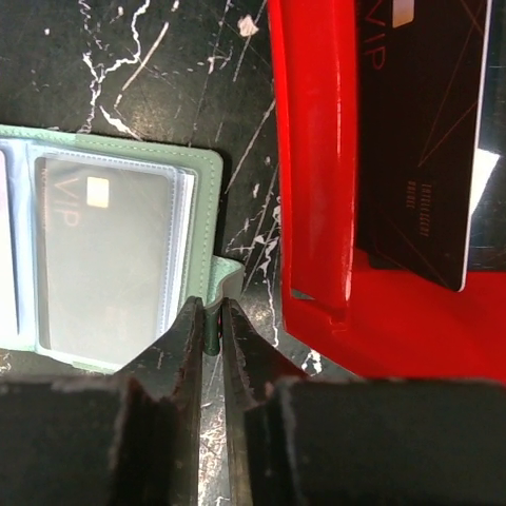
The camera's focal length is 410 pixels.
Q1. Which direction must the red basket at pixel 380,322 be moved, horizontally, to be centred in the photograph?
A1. Left

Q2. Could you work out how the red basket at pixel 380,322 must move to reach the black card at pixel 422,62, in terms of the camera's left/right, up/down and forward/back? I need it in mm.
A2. Right by 6 mm, up by 69 mm, back by 14 mm

